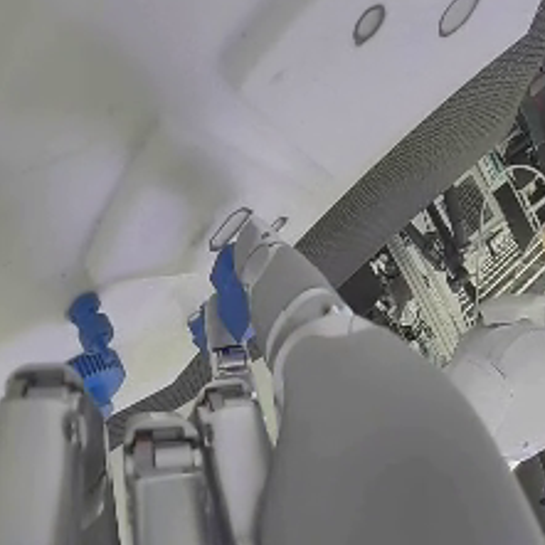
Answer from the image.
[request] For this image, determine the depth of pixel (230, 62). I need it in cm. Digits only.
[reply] 8.8
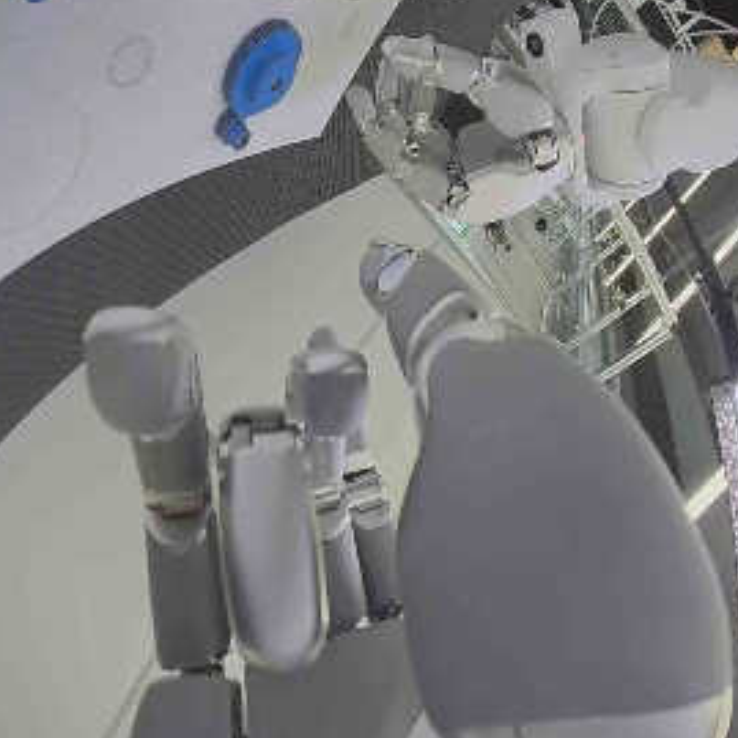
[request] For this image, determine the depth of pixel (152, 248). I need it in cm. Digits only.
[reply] 30.4
